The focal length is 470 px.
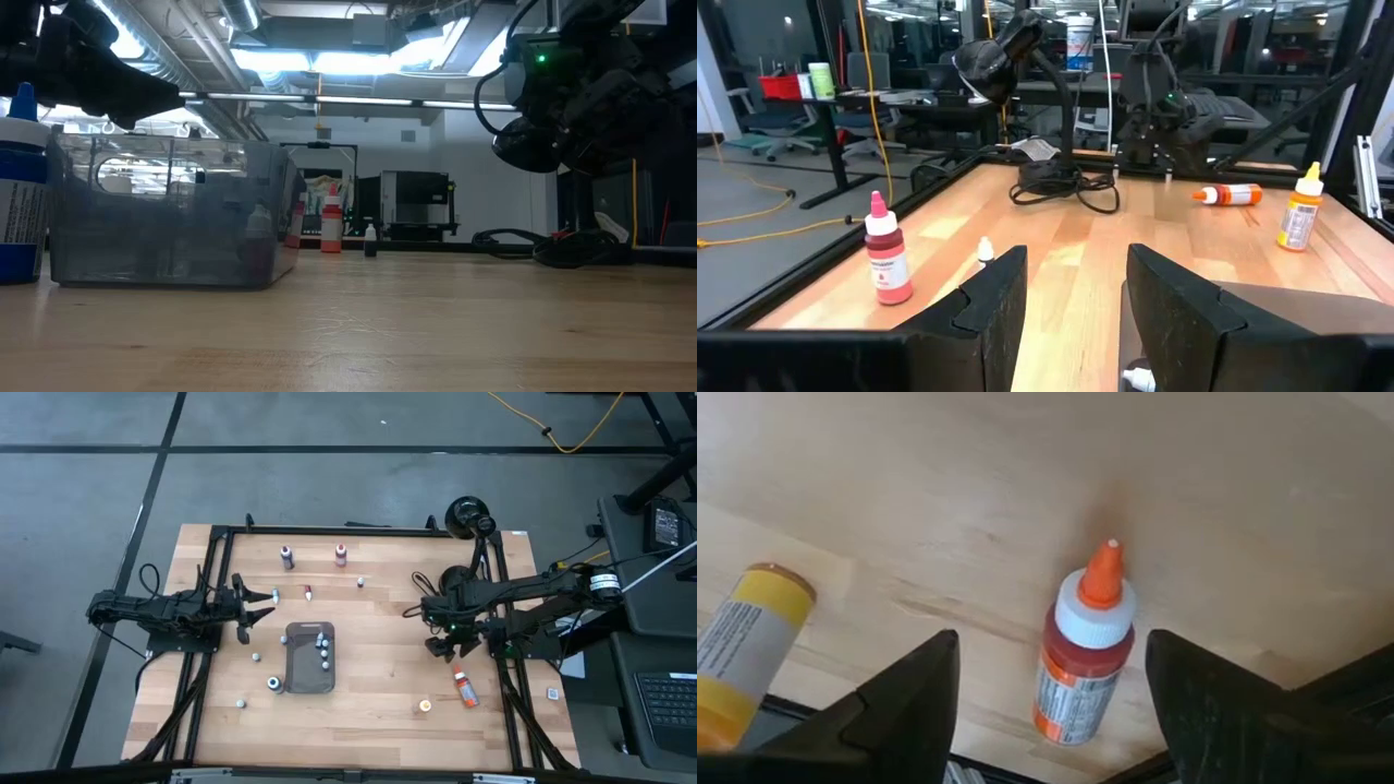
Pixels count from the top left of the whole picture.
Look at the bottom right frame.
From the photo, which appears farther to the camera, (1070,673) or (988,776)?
(988,776)

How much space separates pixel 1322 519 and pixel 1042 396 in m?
0.092

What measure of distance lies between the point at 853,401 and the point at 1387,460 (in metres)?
0.151

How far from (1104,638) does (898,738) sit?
0.105m

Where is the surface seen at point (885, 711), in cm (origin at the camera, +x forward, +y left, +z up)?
(6.6, 2.3, -1.8)

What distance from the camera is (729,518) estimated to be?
182mm

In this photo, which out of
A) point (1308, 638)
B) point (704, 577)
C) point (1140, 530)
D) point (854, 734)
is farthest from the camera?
point (704, 577)

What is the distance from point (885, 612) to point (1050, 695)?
0.088 m

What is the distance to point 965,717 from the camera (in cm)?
29.4

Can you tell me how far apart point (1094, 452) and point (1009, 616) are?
90 mm

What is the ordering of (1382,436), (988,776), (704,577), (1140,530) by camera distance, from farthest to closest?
(988,776) > (704,577) > (1140,530) > (1382,436)

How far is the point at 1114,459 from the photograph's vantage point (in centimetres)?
13.9

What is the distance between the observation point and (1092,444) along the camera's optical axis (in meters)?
0.136

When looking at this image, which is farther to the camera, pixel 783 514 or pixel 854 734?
pixel 783 514

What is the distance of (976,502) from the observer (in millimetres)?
159

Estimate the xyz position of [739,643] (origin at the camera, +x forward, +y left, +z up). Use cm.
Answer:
(18.2, 12.5, -2.3)

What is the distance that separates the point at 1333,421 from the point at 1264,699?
87 millimetres

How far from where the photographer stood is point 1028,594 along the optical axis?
19.2 cm

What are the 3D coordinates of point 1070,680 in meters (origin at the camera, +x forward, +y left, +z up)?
(0.176, -0.009, -0.035)

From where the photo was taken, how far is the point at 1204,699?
3.36 inches

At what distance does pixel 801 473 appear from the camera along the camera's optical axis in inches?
6.27

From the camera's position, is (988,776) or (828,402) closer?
(828,402)

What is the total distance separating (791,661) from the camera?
27.4cm
